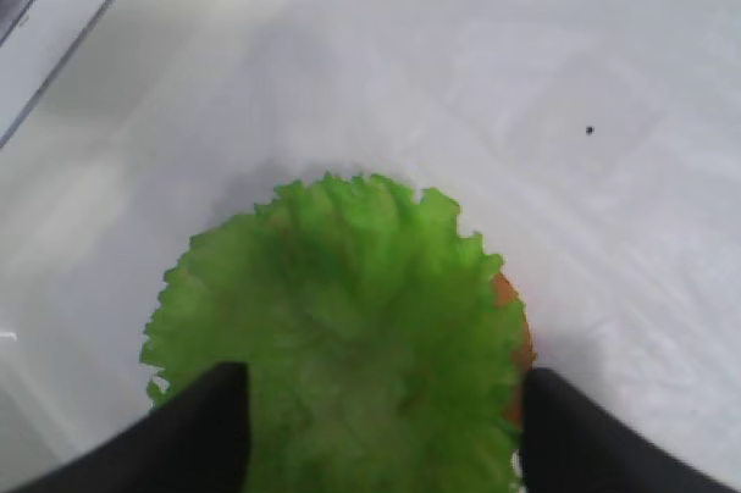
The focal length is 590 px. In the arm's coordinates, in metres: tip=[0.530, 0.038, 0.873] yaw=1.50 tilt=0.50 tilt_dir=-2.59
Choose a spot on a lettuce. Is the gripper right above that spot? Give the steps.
Lettuce: pixel (348, 391)
Where the gripper would land: (412, 385)
Error right in the image ~ -0.014 m
Error up in the image ~ -0.001 m
Image right, in the arm's axes = (cos(yaw), sin(yaw)) = (cos(1.50), sin(1.50)) = (0.071, 0.997)
Image up, in the arm's axes = (-sin(yaw), cos(yaw)) = (-0.997, 0.071)
Move = error right * image right + error up * image up = -0.014 * (0.071, 0.997) + (-0.001) * (-0.997, 0.071) = (0.000, -0.014) m
New position = tip + move = (0.530, 0.038) + (0.000, -0.014) = (0.530, 0.024) m
Length of the move = sqrt(0.000**2 + (-0.014)**2) = 0.014 m
Lined up (within 0.02 m)? 0.014 < 0.02, so yes
